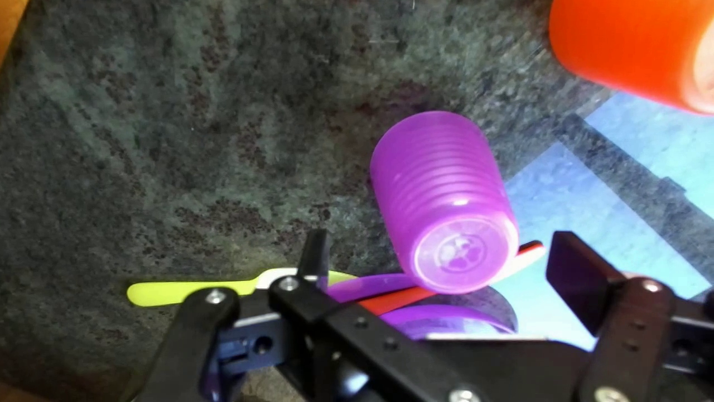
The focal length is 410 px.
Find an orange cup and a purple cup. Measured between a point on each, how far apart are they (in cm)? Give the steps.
Orange cup: at (633, 43), depth ~ 16.2 cm
Purple cup: at (437, 182), depth ~ 18.9 cm
Difference in the image plane ~ 9.0 cm
Depth difference = 18.9 - 16.2 = 2.7 cm
Straight-line distance = sqrt(difference in the image plane**2 + depth difference**2) = sqrt(9.0**2 + 2.7**2) = 9.4 cm
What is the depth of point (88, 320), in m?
0.32
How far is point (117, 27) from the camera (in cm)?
20.9
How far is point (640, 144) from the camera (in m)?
0.26
